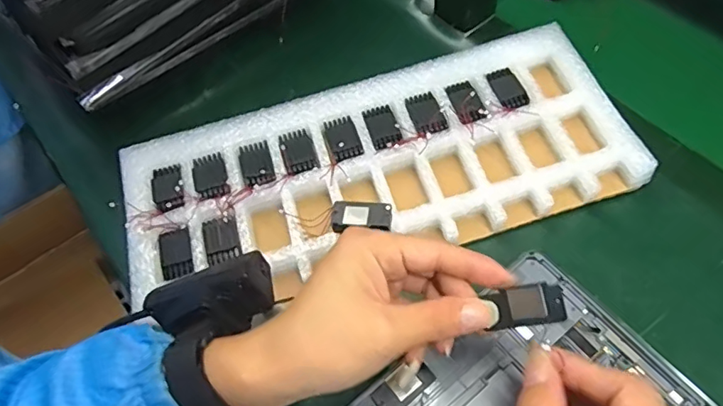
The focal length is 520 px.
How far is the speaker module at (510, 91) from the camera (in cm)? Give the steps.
Edges: (497, 70), (519, 107)
Real span ≈ 3.4 cm
Span in pixels = √((519 - 497)² + (107 - 70)²) = 43 px
Distance from the camera = focal length · real span / span in pixels = 520 · 3.4 / 43 = 41.1 cm
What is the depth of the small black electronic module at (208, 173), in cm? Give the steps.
Edges: (205, 156), (215, 198)
Real span ≈ 3.3 cm
Span in pixels = √((215 - 205)² + (198 - 156)²) = 43 px
Distance from the camera = focal length · real span / span in pixels = 520 · 3.3 / 43 = 39.9 cm
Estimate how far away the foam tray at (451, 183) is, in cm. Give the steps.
Edges: (128, 248), (615, 105)
Real span ≈ 38.2 cm
Span in pixels = √((615 - 128)² + (248 - 105)²) = 508 px
Distance from the camera = focal length · real span / span in pixels = 520 · 38.2 / 508 = 39.1 cm
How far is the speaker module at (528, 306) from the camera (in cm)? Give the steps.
Edges: (482, 299), (561, 287)
Real span ≈ 3.9 cm
Span in pixels = √((561 - 482)² + (299 - 287)²) = 80 px
Distance from the camera = focal length · real span / span in pixels = 520 · 3.9 / 80 = 25.4 cm
